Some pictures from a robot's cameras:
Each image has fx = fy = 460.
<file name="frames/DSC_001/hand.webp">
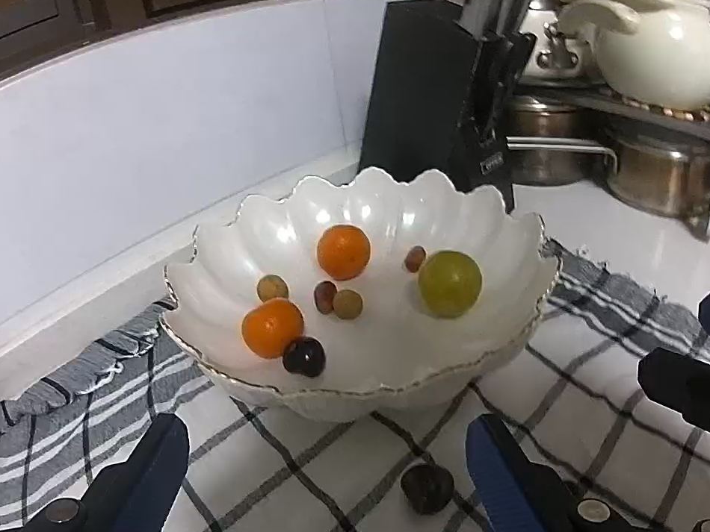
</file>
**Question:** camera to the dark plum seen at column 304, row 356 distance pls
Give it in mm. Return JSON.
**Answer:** {"value_mm": 305}

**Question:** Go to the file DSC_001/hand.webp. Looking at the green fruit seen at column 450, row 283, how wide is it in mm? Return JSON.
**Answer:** {"value_mm": 48}

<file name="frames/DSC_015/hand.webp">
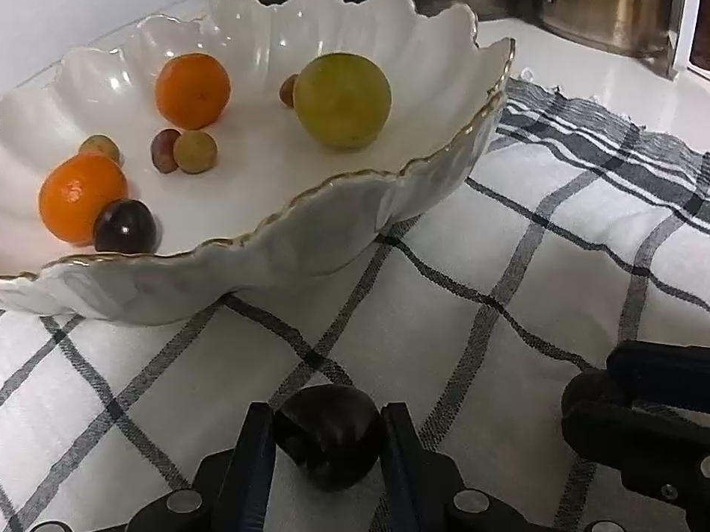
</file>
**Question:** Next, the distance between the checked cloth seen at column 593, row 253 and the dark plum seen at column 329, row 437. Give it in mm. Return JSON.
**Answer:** {"value_mm": 141}

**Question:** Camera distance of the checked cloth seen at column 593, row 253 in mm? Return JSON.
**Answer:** {"value_mm": 172}

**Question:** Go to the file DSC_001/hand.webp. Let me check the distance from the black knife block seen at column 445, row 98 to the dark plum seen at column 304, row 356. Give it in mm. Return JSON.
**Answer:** {"value_mm": 257}

